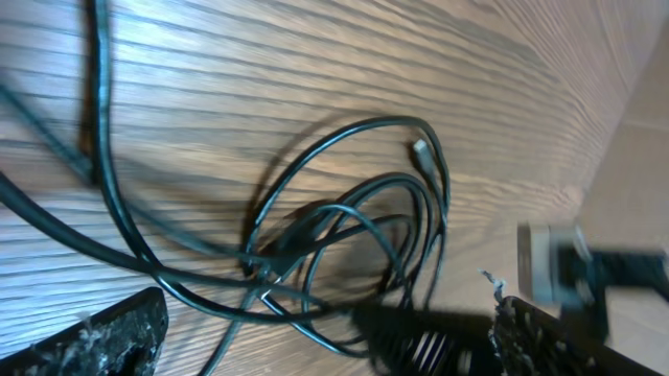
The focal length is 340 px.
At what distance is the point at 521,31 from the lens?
0.269 meters

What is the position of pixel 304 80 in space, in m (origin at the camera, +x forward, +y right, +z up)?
(0.150, -0.013, 0.048)

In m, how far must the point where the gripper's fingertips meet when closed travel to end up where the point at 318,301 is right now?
0.118

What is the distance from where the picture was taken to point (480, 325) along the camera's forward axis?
175 mm

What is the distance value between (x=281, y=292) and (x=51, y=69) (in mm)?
139

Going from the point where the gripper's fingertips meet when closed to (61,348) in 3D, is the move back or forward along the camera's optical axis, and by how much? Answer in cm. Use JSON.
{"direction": "back", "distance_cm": 3.5}

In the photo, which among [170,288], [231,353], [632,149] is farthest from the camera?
[632,149]

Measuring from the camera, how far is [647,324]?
0.690 metres

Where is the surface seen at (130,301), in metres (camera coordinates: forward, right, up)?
(0.081, -0.049, -0.027)

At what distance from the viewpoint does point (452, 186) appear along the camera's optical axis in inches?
11.11

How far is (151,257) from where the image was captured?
130 millimetres

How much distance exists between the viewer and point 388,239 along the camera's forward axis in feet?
0.789

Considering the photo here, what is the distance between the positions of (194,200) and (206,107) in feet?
0.121

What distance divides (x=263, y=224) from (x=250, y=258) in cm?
1.7

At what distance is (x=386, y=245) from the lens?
0.238m

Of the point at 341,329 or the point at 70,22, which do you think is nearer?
the point at 70,22

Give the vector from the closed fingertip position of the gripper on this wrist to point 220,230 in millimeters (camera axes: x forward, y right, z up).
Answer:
(52, -49, 16)

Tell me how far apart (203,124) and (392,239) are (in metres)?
0.162

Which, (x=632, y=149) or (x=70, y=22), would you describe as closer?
(x=70, y=22)

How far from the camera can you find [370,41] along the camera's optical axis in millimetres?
167

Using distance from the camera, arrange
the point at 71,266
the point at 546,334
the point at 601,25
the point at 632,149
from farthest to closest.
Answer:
the point at 632,149 → the point at 601,25 → the point at 71,266 → the point at 546,334

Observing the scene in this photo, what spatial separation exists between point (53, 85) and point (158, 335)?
0.076 metres

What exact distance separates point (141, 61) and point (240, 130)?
0.042 metres

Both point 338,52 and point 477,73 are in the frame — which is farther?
point 477,73

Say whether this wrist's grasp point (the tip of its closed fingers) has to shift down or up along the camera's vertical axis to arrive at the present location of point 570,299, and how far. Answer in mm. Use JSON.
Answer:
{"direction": "down", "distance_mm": 18}

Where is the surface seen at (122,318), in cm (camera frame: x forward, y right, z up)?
(7.5, -4.8, -2.9)

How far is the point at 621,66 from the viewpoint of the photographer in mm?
541
